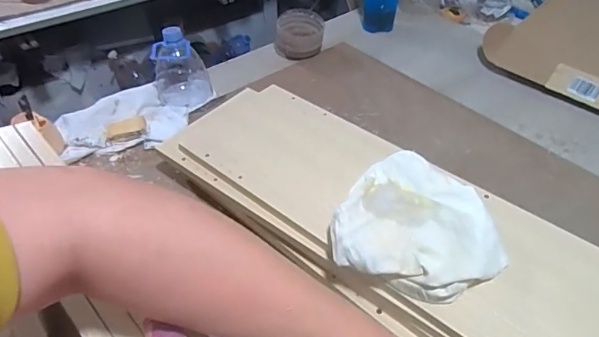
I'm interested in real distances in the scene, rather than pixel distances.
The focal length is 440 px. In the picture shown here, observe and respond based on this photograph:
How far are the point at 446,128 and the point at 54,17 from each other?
109.1cm

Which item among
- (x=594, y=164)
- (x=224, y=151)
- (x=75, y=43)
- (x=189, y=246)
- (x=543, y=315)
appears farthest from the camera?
(x=75, y=43)

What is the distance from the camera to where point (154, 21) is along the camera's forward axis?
67.94 inches

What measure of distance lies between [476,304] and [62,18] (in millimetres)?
1283

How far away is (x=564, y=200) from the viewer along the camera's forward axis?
0.661 m

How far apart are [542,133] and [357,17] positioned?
1.709ft

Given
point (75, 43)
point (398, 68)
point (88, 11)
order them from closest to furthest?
point (398, 68), point (88, 11), point (75, 43)

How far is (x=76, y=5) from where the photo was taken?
1228 mm

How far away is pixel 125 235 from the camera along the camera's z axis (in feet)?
0.741

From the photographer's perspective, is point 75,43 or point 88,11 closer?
point 88,11

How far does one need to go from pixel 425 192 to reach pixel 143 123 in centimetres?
48.8

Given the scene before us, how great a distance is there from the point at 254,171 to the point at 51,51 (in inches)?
56.27

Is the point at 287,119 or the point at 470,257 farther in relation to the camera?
the point at 287,119

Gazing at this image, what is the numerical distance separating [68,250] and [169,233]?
0.162 feet

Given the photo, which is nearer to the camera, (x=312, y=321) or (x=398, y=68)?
(x=312, y=321)

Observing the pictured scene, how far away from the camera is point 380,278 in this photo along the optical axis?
456mm

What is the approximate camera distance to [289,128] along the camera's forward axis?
0.646 m

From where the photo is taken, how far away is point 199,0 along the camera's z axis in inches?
63.79

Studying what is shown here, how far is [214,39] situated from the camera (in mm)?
1918

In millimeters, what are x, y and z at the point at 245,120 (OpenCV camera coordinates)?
(-81, -73, 662)

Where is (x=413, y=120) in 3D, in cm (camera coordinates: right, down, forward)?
(20.4, -8.6, 78.0)

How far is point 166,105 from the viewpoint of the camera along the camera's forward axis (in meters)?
0.819

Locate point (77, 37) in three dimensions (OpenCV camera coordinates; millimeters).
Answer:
(-863, -510, 1695)
